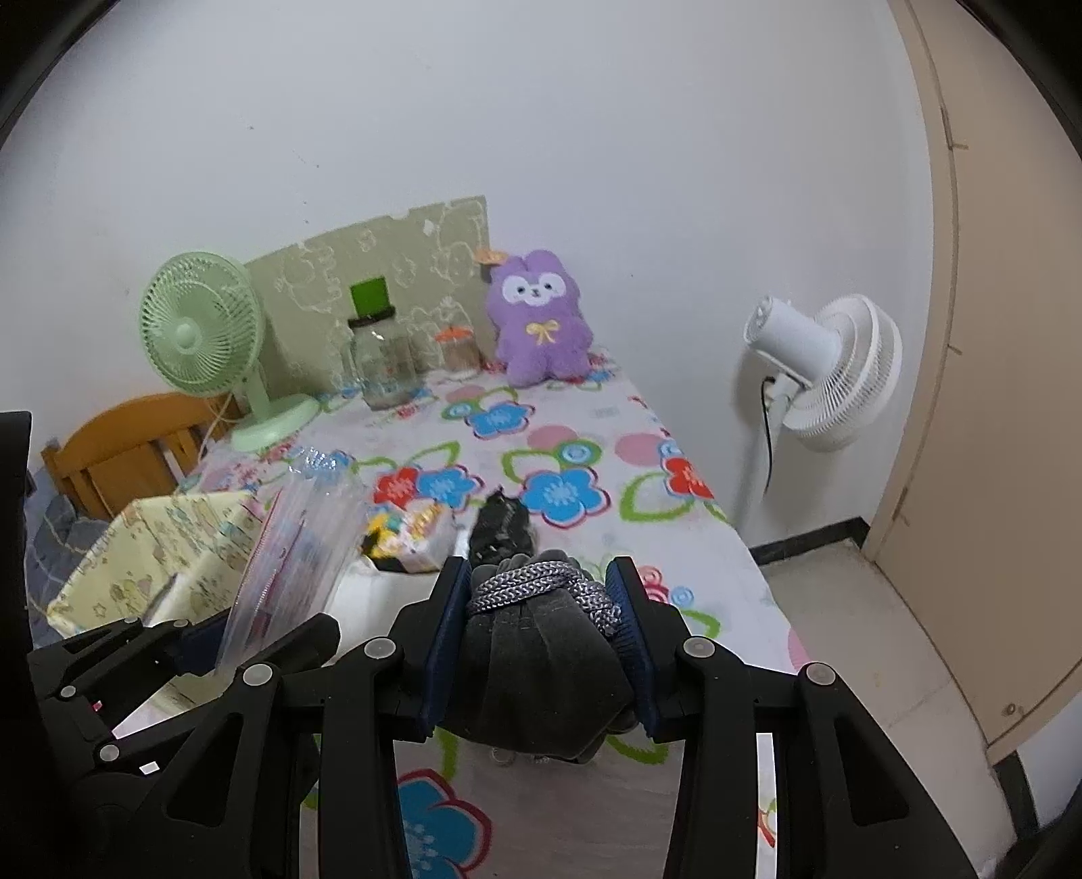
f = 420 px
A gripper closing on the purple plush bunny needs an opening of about 11.9 cm.
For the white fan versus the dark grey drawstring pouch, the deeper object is the white fan.
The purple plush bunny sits 54.3 cm from the camera.
